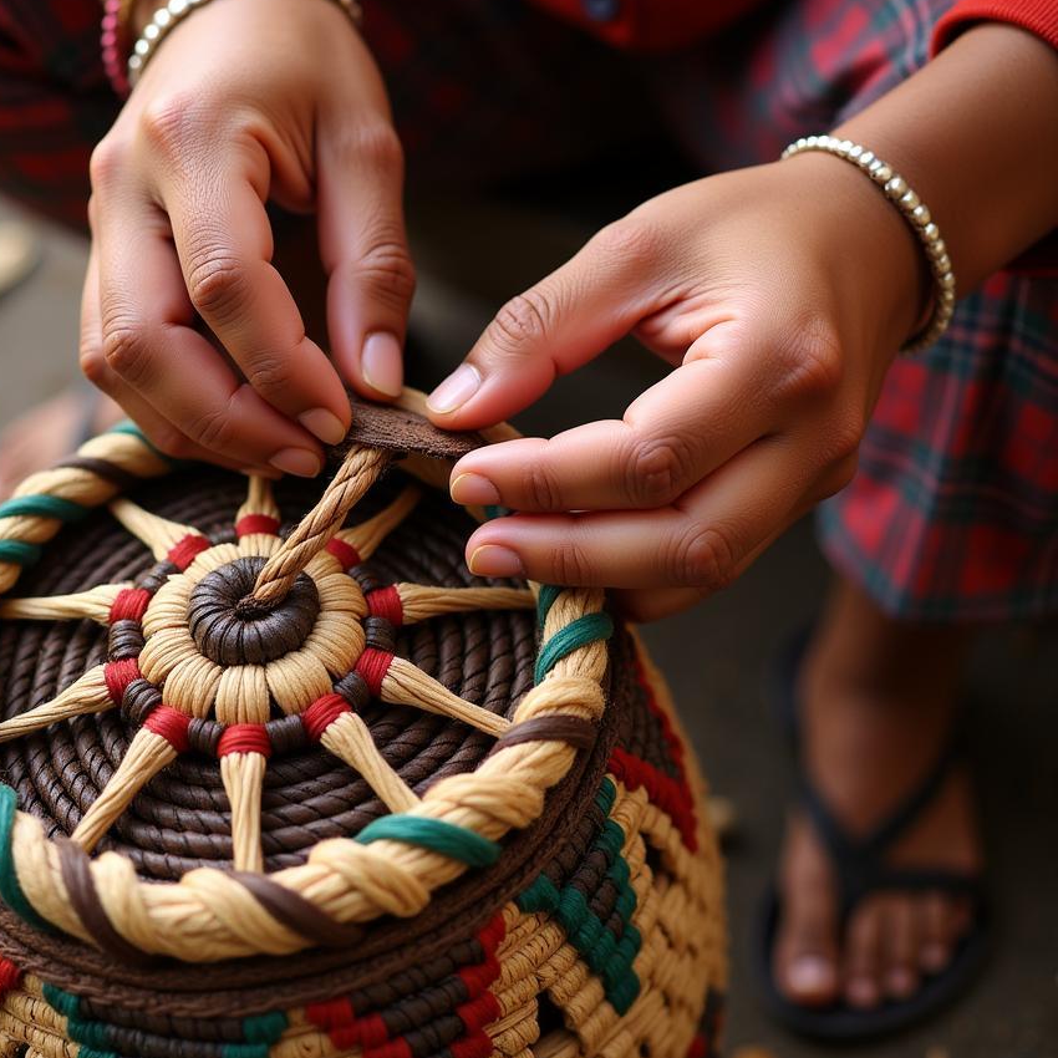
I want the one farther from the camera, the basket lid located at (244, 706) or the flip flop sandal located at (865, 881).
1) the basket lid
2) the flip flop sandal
2
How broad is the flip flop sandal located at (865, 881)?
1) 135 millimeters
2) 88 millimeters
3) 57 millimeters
2
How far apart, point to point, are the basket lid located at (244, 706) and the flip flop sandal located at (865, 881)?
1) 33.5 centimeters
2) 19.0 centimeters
1
